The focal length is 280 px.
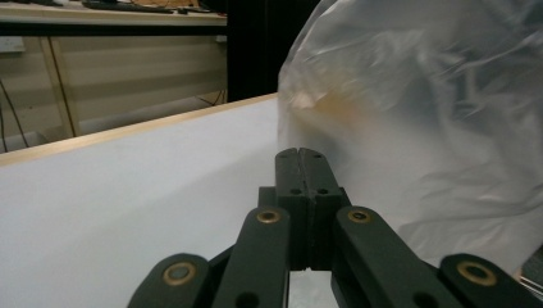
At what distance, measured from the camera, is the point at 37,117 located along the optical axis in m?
1.25

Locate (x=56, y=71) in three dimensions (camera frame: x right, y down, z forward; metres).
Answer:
(-0.979, -0.378, 1.256)

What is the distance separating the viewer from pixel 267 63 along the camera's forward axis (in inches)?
61.51

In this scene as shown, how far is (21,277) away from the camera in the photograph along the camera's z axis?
234 mm

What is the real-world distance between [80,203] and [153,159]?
0.368 feet

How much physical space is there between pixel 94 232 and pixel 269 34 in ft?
4.66

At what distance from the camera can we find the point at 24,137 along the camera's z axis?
1230 mm

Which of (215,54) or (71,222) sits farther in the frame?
(215,54)

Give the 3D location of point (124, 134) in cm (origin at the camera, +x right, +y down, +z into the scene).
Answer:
(-24.7, -3.4, 46.5)

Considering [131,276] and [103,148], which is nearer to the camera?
[131,276]

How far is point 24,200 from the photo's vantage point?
307 mm

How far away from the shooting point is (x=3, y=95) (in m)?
1.11

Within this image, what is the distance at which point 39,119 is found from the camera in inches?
49.51

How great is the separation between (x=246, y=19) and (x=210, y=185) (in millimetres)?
1336

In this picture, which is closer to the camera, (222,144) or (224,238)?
(224,238)

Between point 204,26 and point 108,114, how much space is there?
2.347ft

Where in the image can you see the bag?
(434, 128)

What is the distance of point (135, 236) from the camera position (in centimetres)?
28.4
